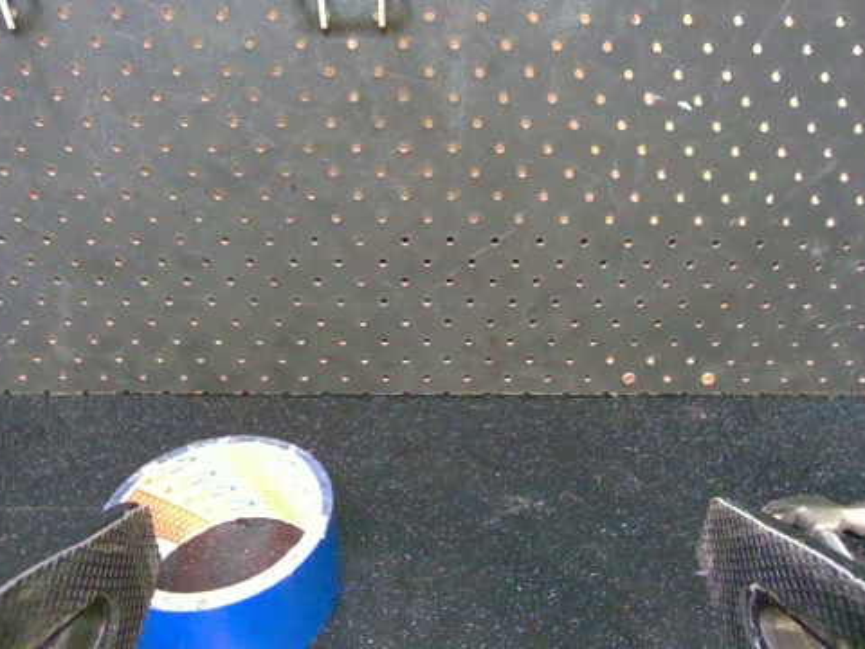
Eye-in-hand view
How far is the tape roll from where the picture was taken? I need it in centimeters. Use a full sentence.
Looking through the camera, the tape roll is about 28.0 cm away.

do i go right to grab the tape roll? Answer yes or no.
No.

